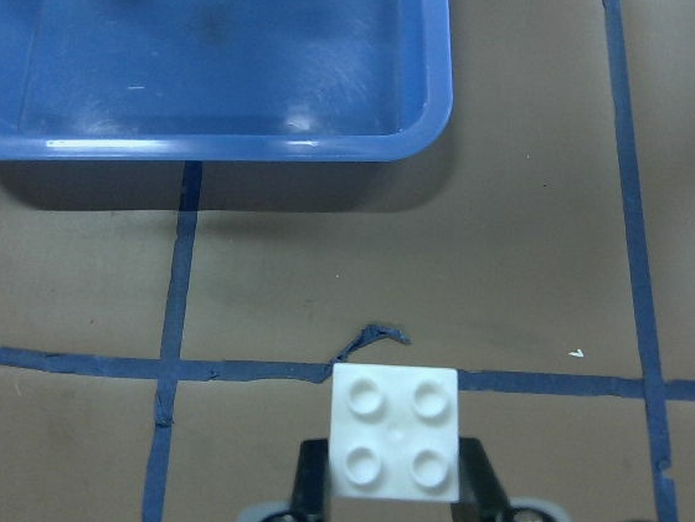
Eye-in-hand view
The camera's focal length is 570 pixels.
Seen from the camera, which is farther off, point column 128, row 40 or point column 588, row 410?
A. point column 588, row 410 B. point column 128, row 40
=> B. point column 128, row 40
Going by depth from the camera, is point column 392, row 261 the nearer one relative to point column 122, row 24?
A. No B. Yes
=> B. Yes
Find the depth of point column 668, row 86.
A. 962 mm B. 561 mm C. 327 mm D. 1651 mm
=> C. 327 mm
